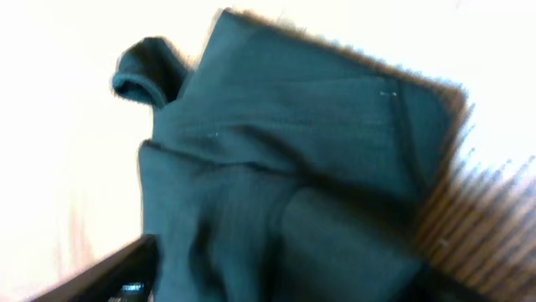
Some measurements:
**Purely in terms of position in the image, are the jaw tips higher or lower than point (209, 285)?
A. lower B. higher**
B

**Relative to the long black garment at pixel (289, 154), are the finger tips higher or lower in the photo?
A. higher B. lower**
B

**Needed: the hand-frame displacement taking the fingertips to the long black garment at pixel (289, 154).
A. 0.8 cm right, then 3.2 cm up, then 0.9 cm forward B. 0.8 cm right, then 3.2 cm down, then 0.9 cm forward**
A

